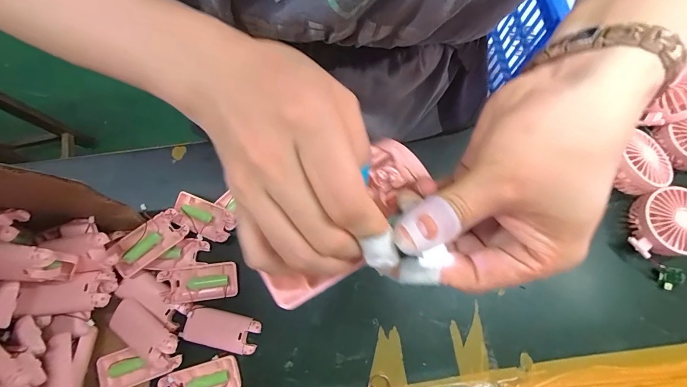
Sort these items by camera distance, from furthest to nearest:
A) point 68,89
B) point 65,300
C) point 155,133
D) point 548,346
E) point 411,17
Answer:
point 155,133 → point 68,89 → point 548,346 → point 65,300 → point 411,17

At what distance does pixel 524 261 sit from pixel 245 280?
1.212ft

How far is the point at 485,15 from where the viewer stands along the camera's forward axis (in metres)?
0.227

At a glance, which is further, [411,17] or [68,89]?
[68,89]

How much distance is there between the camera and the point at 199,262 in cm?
44.5

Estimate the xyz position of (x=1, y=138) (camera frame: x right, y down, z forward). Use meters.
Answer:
(-1.124, -0.181, 1.085)

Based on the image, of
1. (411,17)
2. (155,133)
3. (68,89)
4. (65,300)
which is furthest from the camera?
(155,133)

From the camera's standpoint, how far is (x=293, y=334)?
431mm

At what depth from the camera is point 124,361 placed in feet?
1.315

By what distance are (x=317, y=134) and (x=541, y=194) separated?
9.5cm

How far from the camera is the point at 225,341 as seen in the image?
0.420m

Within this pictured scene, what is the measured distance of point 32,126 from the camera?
3.904ft

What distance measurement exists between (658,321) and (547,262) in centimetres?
43.4

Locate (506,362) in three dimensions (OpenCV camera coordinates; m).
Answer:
(0.209, 0.216, 0.423)

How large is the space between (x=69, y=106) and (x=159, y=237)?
133.0 centimetres

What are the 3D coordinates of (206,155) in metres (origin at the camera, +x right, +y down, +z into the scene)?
(-0.204, -0.056, 0.492)

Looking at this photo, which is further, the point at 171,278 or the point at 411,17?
the point at 171,278

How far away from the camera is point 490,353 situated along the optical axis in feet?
1.392

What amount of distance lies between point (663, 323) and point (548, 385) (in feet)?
0.554

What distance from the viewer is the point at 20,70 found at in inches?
46.62

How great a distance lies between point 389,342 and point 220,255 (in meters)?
0.251

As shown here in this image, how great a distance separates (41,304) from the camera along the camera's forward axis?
1.205 feet

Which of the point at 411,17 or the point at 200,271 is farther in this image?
the point at 200,271
